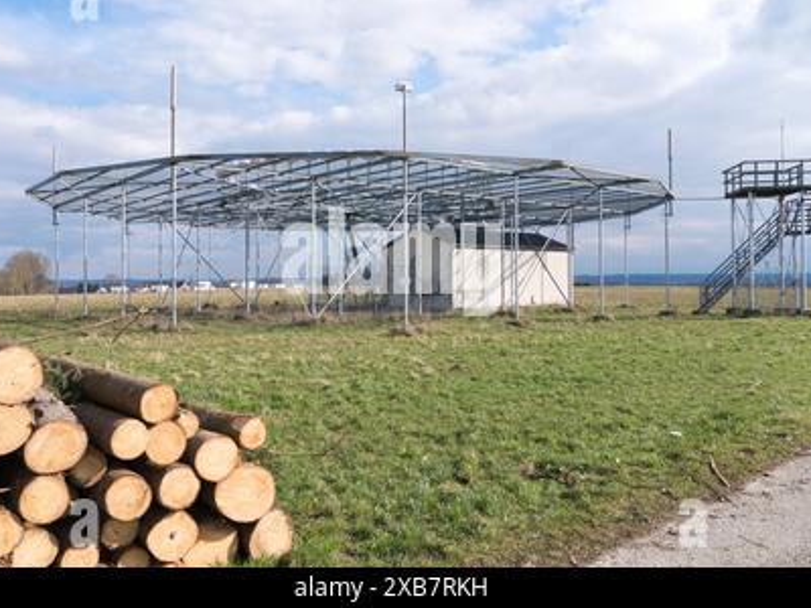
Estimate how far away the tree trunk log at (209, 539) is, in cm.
460.9
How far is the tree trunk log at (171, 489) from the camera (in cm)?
447.3
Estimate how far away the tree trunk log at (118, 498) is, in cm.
432.4
